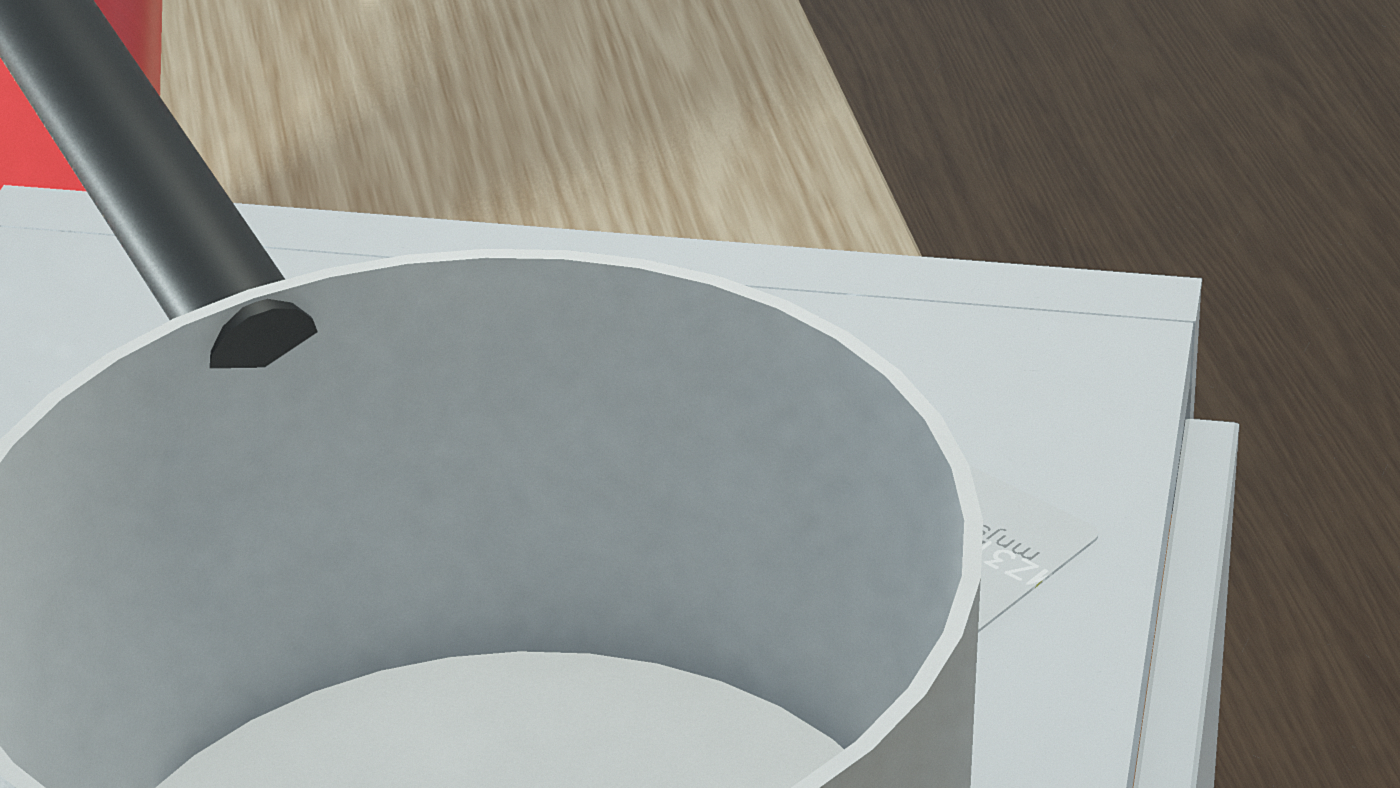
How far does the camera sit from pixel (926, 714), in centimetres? Roughly 49.9 cm.
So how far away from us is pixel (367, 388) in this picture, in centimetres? 61.1 cm or so.
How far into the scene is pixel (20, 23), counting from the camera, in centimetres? 64.9 cm or so.
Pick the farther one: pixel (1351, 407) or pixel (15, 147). Probably pixel (1351, 407).
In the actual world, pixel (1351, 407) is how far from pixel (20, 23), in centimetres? 183.7 cm
